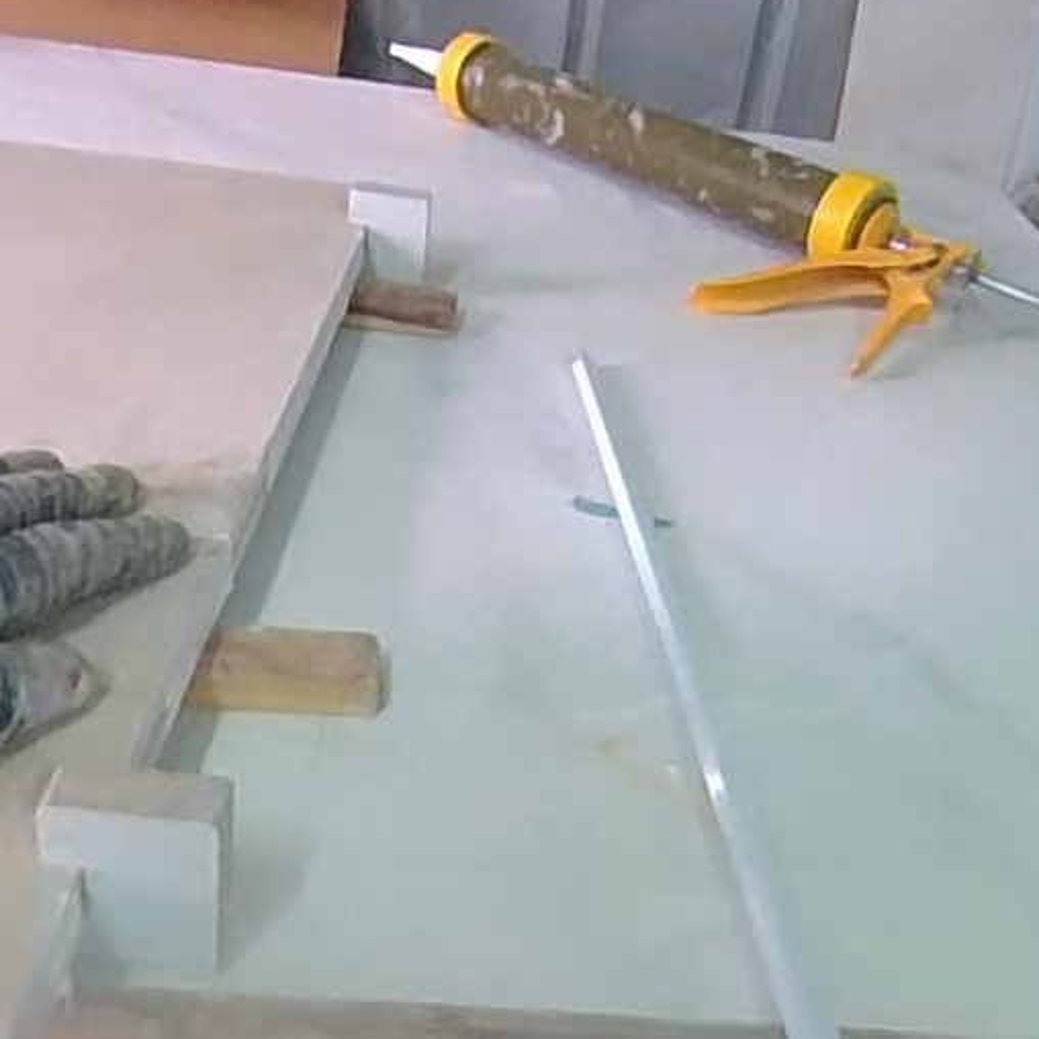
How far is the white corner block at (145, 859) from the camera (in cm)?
29.5
